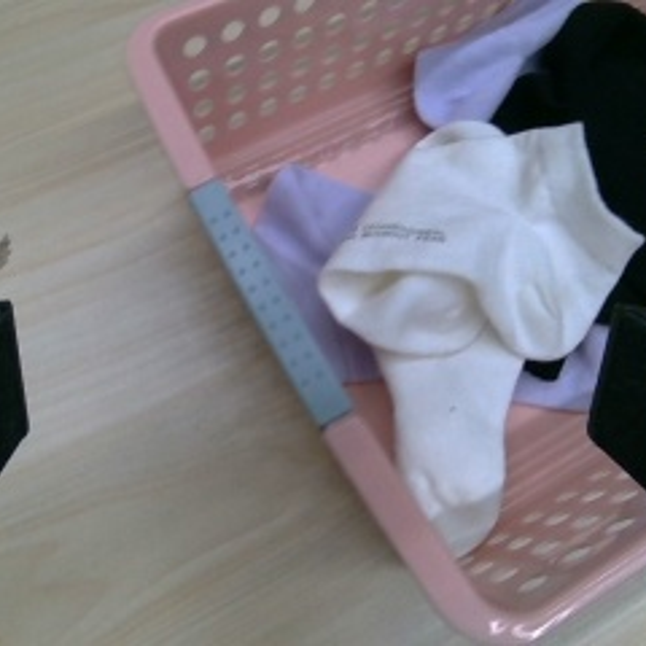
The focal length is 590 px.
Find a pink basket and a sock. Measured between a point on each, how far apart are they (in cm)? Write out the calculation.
Pink basket: pixel (275, 76), depth: about 24.2 cm
Sock: pixel (467, 71), depth: about 26.2 cm
Offset across the image: about 8.7 cm
Depth offset = 26.2 - 24.2 = 2.0 cm
Total distance = sqrt(offset across the image^2 + depth offset^2) = sqrt(8.7^2 + 2.0^2) = 8.9 cm
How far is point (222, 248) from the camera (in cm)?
16.6
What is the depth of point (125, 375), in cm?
24.0
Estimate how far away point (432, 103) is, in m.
0.265
